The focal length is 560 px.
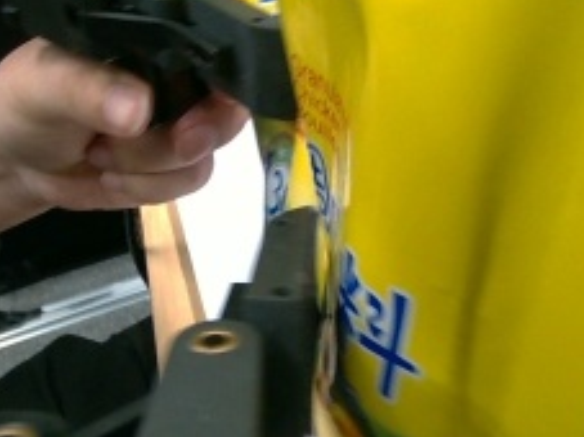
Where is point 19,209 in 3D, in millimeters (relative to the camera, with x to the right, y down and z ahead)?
(-138, -4, 293)

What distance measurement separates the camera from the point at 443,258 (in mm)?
66

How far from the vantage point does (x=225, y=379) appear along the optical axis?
7.0 centimetres

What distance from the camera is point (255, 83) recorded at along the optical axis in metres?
0.137

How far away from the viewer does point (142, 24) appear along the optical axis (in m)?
0.157

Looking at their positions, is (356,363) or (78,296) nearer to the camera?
(356,363)

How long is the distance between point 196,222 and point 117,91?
23.1cm

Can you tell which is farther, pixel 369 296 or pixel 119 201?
pixel 119 201

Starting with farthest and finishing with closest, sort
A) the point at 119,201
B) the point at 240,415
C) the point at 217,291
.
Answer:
the point at 217,291 > the point at 119,201 > the point at 240,415

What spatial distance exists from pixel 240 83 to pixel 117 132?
0.064 metres

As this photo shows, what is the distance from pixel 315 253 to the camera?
9.7 centimetres

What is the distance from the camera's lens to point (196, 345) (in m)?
0.078

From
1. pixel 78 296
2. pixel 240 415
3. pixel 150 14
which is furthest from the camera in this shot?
pixel 78 296

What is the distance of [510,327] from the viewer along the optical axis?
63 mm

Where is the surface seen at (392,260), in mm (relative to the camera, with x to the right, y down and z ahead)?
(13, 5, 71)

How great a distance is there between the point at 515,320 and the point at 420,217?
0.016 metres

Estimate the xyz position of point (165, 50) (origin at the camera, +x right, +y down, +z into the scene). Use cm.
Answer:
(-3.5, -4.7, 16.2)

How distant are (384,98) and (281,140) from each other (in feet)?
0.281

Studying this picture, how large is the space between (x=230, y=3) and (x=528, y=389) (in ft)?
0.392

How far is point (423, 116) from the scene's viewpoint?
60mm

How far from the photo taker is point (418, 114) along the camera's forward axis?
0.197 ft

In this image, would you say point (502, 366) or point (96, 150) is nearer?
point (502, 366)
